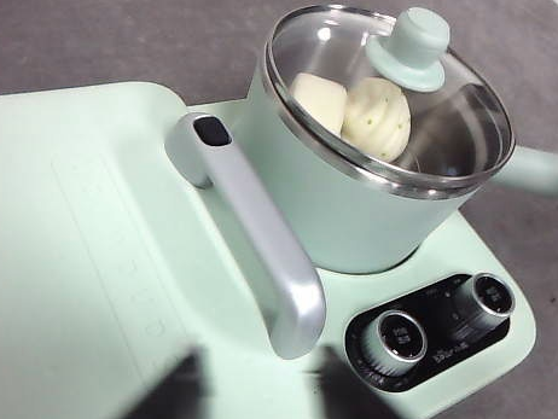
Across and up/down, how far is the smooth bun located at (317, 100) from where the TCP is pointing? Use a full sentence. Answer: Lining up the fingers on the smooth bun located at (317, 100) means moving them 33 mm right and 30 mm up.
in gripper frame, up/down to the ribbed bun located at (378, 121)? Use a full sentence. Answer: In the wrist view, the vertical jog that puts the tool tip in line with the ribbed bun located at (378, 121) is 16 mm up.
Along the tool's pointing axis, how far past the tip is the smooth bun located at (317, 100)? Use a full sentence. Answer: The approach-axis offset between the TCP and the smooth bun located at (317, 100) is 220 mm.
Along the approach direction, how far must the gripper still advance to reach the ribbed bun located at (378, 121)? Use a full sentence. Answer: The gripper's remaining advance to be level with the ribbed bun located at (378, 121) is 228 mm.
What direction, left or right, puts the gripper in line with the ribbed bun located at (378, 121)? Use a full sentence. Answer: The lateral correction needed for the ribbed bun located at (378, 121) is to the right.
